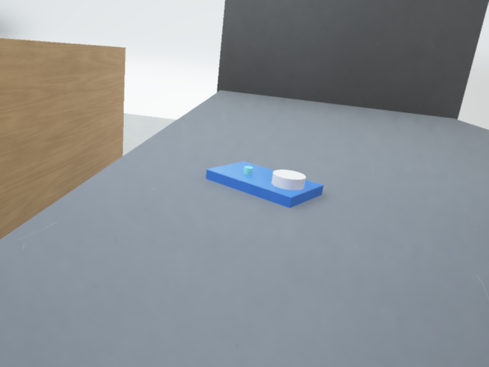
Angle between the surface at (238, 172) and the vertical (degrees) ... 90 degrees
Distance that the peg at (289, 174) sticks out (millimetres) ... 11 mm
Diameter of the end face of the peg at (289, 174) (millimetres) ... 32 mm
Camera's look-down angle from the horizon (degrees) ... 17 degrees
